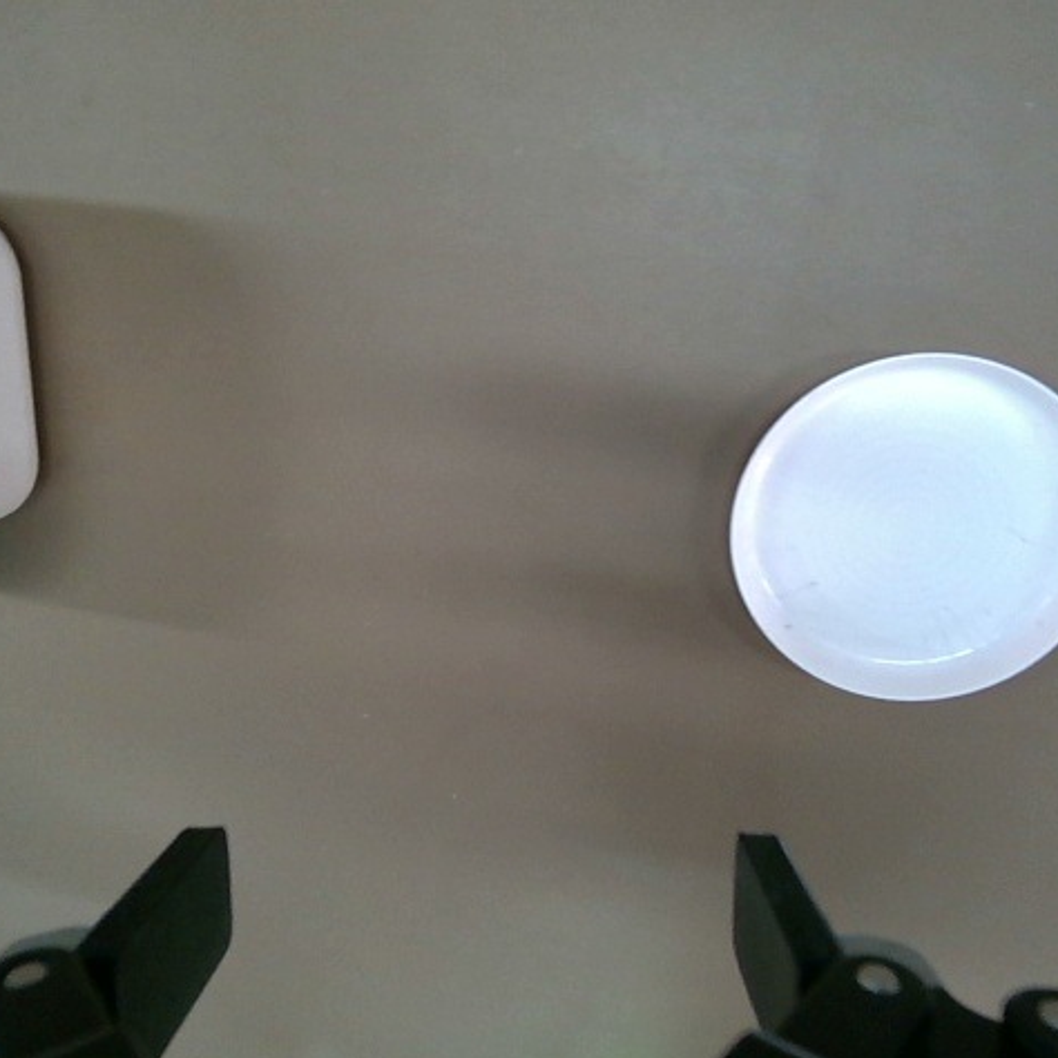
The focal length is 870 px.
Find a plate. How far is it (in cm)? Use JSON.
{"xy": [927, 507], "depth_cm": 44.6}
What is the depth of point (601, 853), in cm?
55.5
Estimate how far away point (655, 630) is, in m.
0.502
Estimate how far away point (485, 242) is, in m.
0.457
